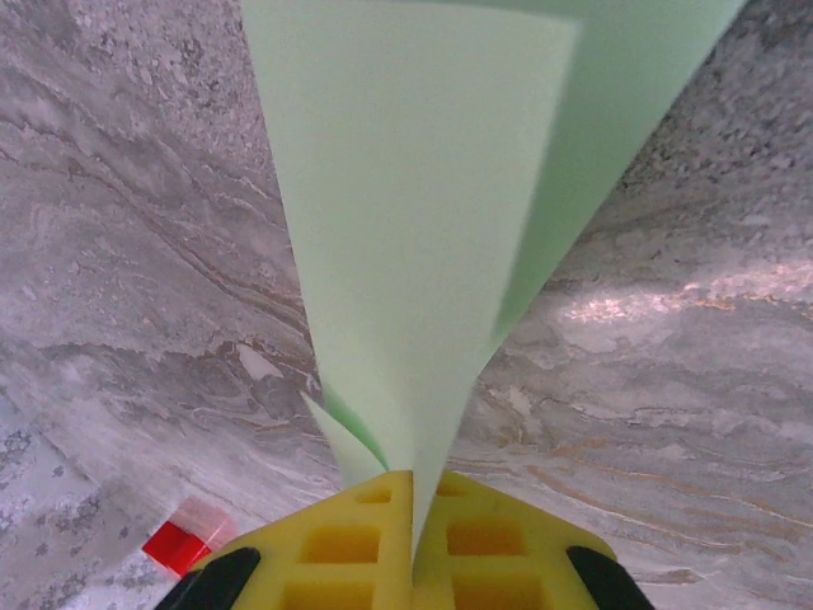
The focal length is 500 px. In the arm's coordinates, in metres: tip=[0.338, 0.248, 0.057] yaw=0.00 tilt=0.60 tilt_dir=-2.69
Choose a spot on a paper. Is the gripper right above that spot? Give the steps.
Paper: pixel (452, 139)
Going straight down, the gripper lands at: (500, 358)
Gap right in the image ≈ -0.013 m
Gap up in the image ≈ 0.053 m
Image right, in the arm's axes = (cos(yaw), sin(yaw)) = (cos(0.00), sin(0.00)) = (1.000, 0.000)
Image up, in the arm's axes = (-sin(yaw), cos(yaw)) = (0.000, 1.000)
Move = gap right × image right + gap up × image up = -0.013 × (1.000, 0.000) + 0.053 × (0.000, 1.000) = (-0.013, 0.053) m
Target = tip + move = (0.338, 0.248) + (-0.013, 0.053) = (0.325, 0.301) m
Distance to move = √((-0.013)² + 0.053²) = 0.055 m
Lined up (within 0.02 m)? 0.055 ≥ 0.02, so no
